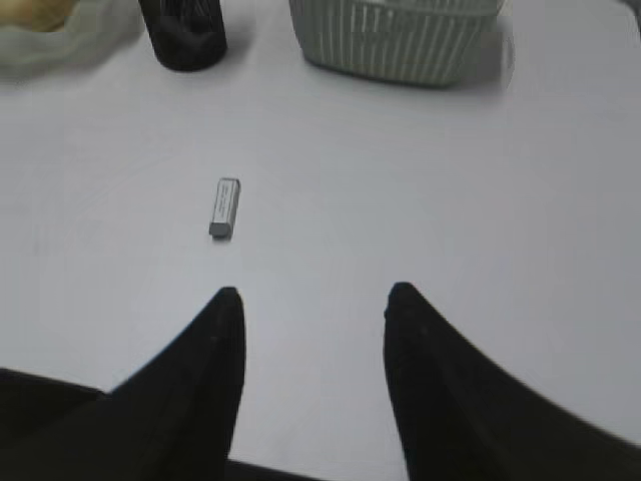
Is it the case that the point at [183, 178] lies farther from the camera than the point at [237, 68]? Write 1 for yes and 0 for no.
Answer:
0
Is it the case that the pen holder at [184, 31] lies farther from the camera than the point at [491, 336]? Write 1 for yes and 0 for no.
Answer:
1
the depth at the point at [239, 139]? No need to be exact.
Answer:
about 45 cm
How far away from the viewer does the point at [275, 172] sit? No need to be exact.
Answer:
about 43 cm
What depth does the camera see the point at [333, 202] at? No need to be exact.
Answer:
about 41 cm
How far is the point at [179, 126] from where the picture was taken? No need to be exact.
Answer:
about 45 cm
